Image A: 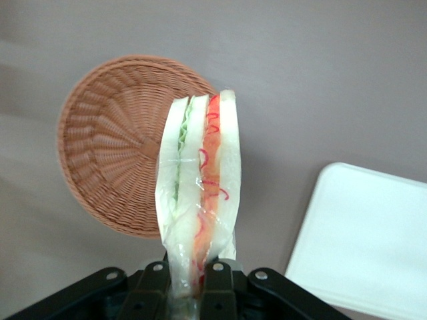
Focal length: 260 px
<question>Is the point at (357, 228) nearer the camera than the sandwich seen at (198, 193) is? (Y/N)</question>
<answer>N</answer>
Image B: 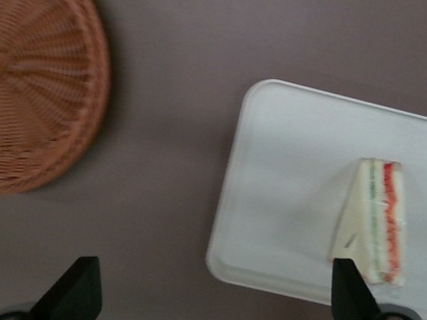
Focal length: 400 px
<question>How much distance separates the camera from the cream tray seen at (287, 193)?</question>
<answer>About 488 mm</answer>
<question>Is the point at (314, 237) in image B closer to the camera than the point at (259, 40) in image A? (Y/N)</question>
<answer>N</answer>
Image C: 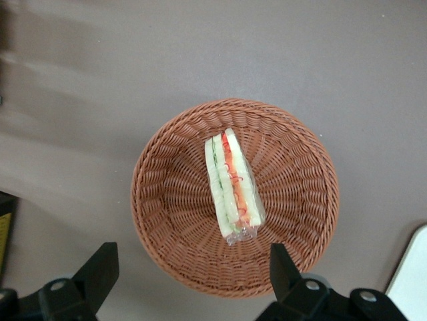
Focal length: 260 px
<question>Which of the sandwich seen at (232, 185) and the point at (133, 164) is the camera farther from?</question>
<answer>The point at (133, 164)</answer>
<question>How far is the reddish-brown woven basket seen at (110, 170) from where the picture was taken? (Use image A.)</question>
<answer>About 465 mm</answer>
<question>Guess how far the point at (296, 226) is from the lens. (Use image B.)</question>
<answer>About 498 mm</answer>
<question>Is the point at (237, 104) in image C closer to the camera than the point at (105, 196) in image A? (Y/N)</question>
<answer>Y</answer>
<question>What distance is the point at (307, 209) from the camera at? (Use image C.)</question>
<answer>About 392 mm</answer>
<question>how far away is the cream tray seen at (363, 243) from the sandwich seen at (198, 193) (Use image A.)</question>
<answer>About 453 mm</answer>
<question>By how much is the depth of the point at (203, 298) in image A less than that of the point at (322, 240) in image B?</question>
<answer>409 mm</answer>
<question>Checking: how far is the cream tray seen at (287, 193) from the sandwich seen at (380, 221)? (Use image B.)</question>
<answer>About 115 mm</answer>
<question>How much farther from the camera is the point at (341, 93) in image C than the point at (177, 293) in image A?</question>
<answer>267 mm</answer>
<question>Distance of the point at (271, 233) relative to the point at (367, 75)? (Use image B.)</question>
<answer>About 227 mm</answer>
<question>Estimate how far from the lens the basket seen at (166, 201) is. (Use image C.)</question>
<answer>About 417 mm</answer>
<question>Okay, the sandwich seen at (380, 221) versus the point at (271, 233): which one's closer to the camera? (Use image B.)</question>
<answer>The sandwich seen at (380, 221)</answer>
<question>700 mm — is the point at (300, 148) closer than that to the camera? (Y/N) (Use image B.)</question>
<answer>Y</answer>
